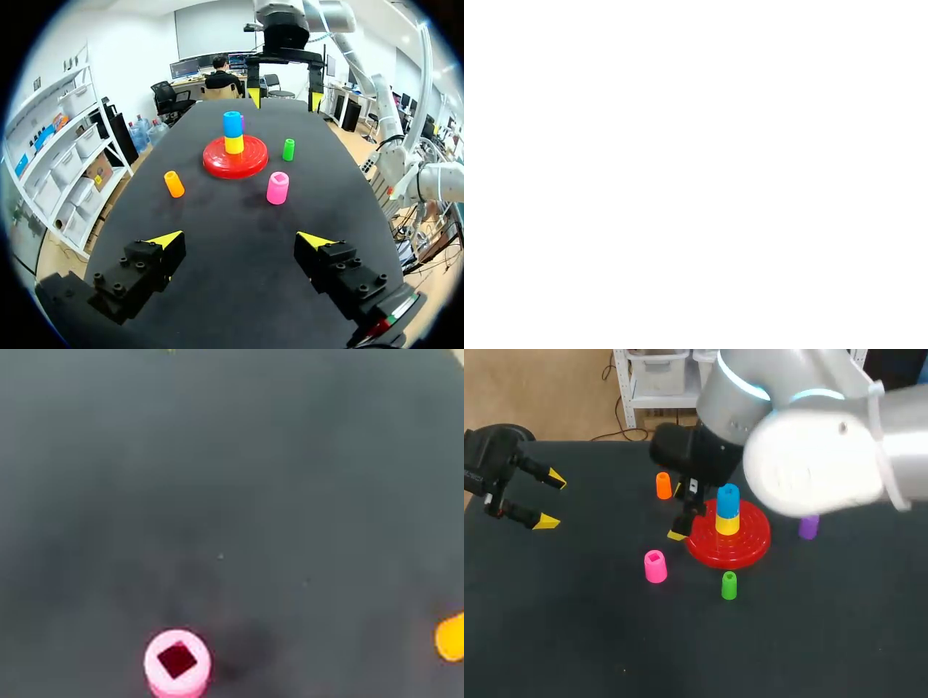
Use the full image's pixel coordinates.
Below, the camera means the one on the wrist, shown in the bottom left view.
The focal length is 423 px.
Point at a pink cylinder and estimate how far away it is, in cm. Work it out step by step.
Pixel: (178, 668)
Opposite edges: (144, 666), (212, 666)
Apparent size = 212 − 144 = 68 px
True size ≈ 3.6 cm
Depth = focal length × true size ÷ apparent size = 423 × 3.6 ÷ 68 = 22.4 cm
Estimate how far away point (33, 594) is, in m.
0.294
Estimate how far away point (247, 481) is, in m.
0.330
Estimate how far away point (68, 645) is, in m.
0.280
